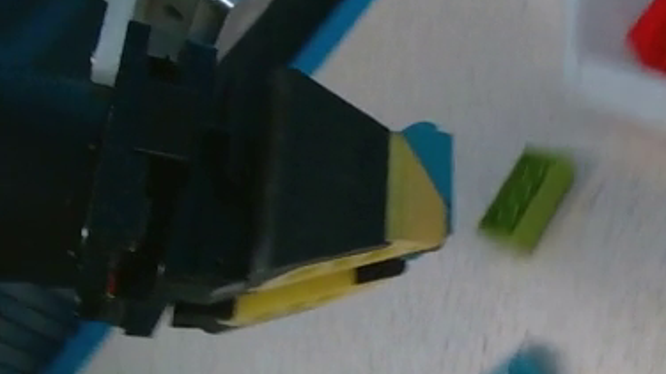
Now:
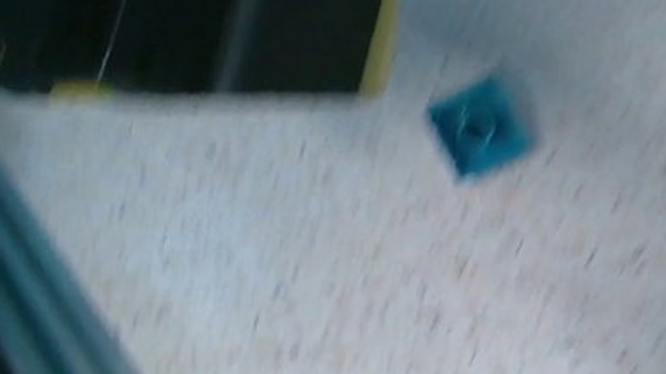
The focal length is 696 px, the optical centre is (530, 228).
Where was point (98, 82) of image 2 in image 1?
moved
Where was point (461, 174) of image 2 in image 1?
out of view
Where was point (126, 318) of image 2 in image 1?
out of view
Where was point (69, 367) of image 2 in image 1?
out of view
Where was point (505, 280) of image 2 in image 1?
out of view
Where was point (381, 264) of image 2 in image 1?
out of view
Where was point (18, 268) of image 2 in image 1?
out of view
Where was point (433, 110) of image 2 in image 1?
out of view
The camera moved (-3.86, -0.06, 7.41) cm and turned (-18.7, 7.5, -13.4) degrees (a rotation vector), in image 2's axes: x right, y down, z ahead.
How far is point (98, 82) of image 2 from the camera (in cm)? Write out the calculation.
In image 1: it moved, so can't triangulate
Depth ~ 12.8 cm
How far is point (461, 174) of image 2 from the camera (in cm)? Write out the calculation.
In image 1: out of view, so can't triangulate
Depth ~ 27.8 cm
